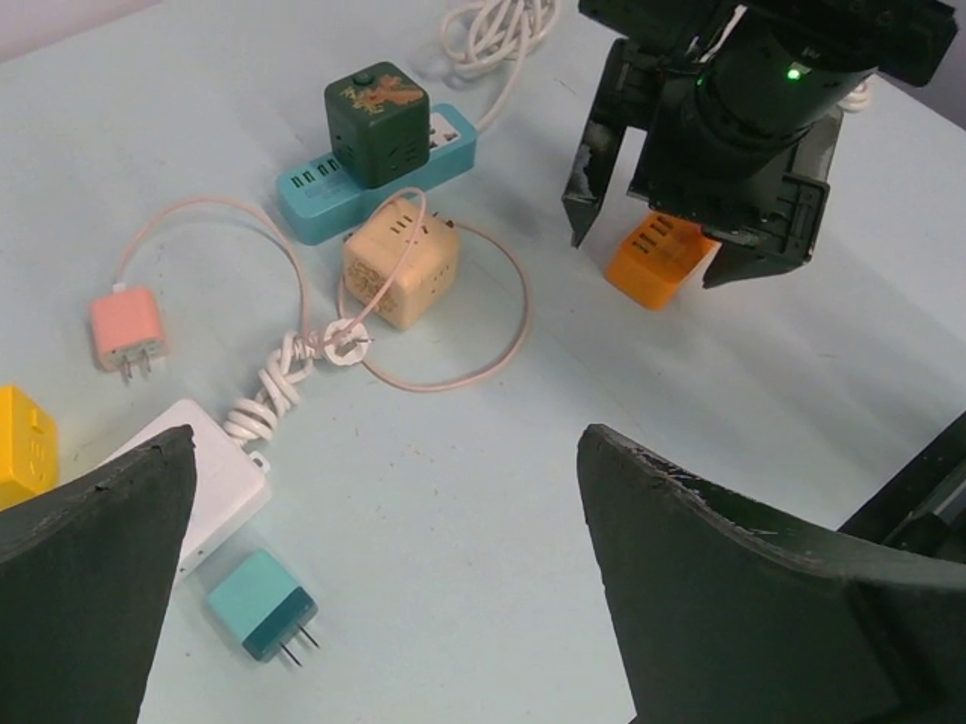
Operator: If this photo were rotated 180 degrees, which would then sit nearer the top edge, the white power strip or the beige cube at (376, 245)? Return JSON.
Robot: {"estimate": "the white power strip"}
Operator: Which way, right or left, should you tell someone standing behind the camera and facing the same way to turn so the teal plug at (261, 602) is straight ahead? Return JSON.
Robot: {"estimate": "left"}
Operator: If the teal plug gets towed away from the middle of the image, which side goes first, right or left? Return JSON.
Robot: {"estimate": "left"}
